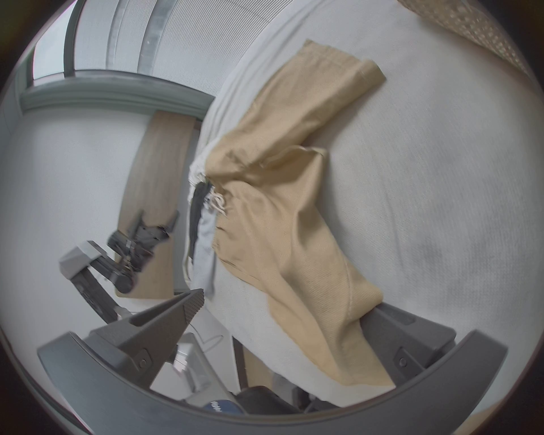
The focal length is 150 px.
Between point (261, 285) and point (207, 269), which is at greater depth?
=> Point (207, 269).
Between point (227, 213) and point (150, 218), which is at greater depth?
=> Point (150, 218).
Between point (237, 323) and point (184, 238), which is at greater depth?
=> Point (184, 238).
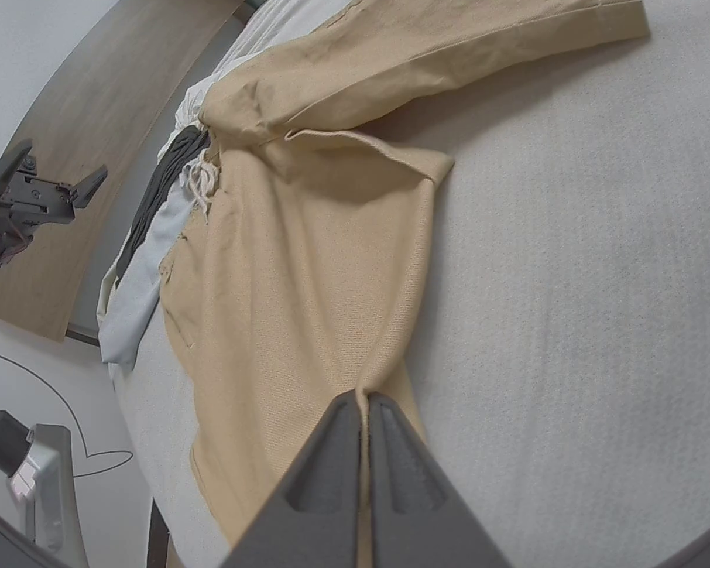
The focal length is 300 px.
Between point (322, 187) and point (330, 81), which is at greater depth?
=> Point (322, 187).
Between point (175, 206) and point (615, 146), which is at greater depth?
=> Point (175, 206).
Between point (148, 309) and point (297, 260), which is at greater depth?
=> Point (148, 309).
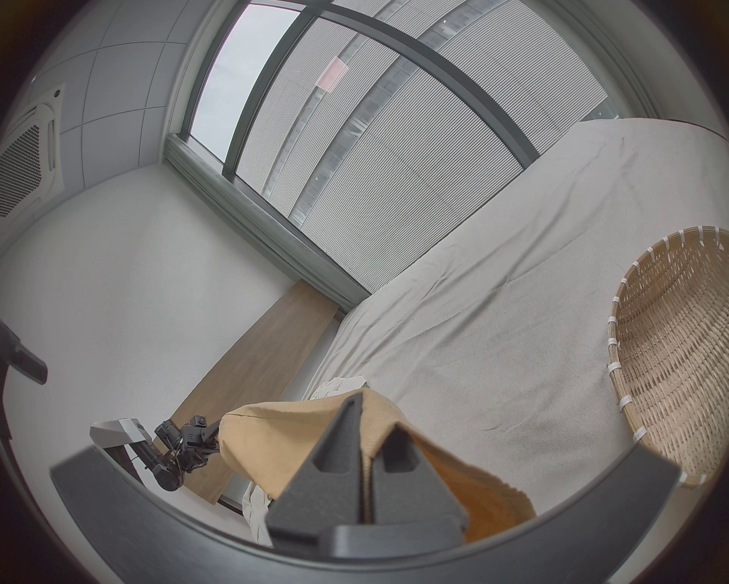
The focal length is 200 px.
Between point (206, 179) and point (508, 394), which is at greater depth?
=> Point (206, 179).
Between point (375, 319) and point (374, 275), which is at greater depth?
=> Point (374, 275).
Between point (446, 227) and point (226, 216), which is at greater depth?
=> Point (226, 216).
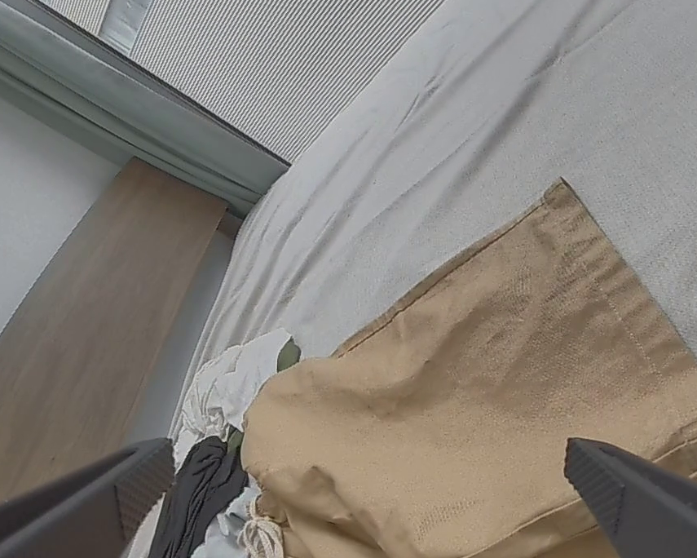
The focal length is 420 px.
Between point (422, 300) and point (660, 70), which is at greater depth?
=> Point (422, 300).
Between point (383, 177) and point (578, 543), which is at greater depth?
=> Point (383, 177).
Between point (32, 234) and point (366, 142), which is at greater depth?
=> Point (32, 234).
